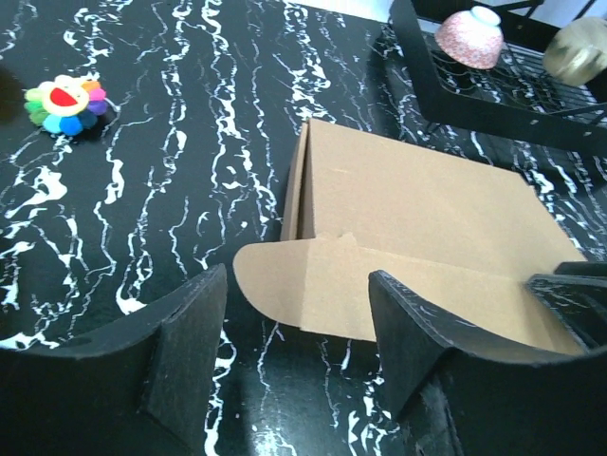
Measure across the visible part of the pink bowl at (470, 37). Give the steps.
Actual size ≈ 10.2 cm
Edge pixels: (444, 21), (501, 47)
Size in the image = √((501 - 444)² + (47 - 21)²) = 63 px
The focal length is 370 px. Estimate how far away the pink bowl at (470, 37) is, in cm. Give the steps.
Distance = focal length × actual size / size in the image = 370 × 10.2 / 63 = 59.9 cm
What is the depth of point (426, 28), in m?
0.67
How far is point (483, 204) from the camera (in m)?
0.34
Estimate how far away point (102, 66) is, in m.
0.42
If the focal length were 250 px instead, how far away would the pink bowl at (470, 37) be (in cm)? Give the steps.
Distance = focal length × actual size / size in the image = 250 × 10.2 / 63 = 40.5 cm
